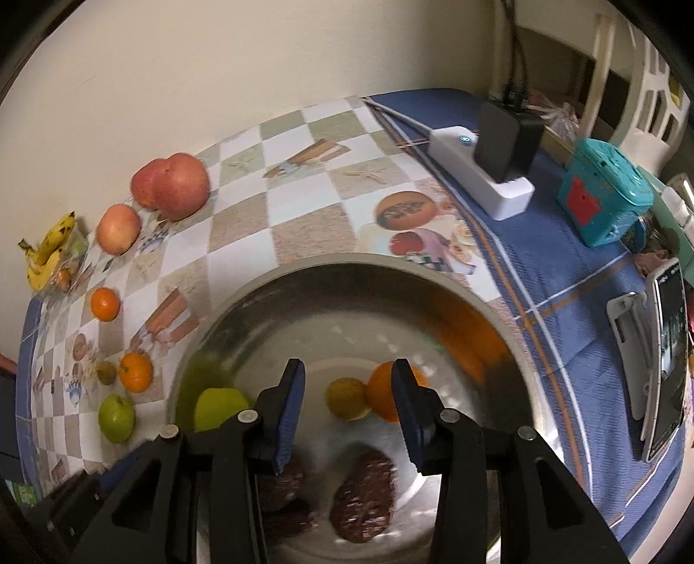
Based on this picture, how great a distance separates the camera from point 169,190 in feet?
0.76

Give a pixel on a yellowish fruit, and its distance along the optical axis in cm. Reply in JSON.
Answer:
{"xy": [346, 398], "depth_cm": 14.4}

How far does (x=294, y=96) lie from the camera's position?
0.32 m

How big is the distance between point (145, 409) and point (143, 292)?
0.412ft

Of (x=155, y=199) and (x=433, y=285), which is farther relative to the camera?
(x=155, y=199)

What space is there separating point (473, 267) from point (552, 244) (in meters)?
0.09

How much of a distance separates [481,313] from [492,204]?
0.392 feet

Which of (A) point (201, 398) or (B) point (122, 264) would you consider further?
(B) point (122, 264)

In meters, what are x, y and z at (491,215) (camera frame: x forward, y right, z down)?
(0.206, 0.131, -0.075)

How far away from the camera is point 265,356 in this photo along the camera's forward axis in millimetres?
183

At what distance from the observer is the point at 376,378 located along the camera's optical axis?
0.14m

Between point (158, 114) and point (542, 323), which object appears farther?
point (158, 114)

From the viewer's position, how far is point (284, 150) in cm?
29.7

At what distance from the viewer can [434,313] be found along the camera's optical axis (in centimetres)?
16.2

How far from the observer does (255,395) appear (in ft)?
0.57

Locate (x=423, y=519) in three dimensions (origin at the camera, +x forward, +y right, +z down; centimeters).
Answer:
(12.0, 4.9, 13.9)

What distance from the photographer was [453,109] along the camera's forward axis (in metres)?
0.30

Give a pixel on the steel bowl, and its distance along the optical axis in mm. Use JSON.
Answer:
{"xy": [347, 269], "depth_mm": 171}

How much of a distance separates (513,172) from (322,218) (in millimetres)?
171
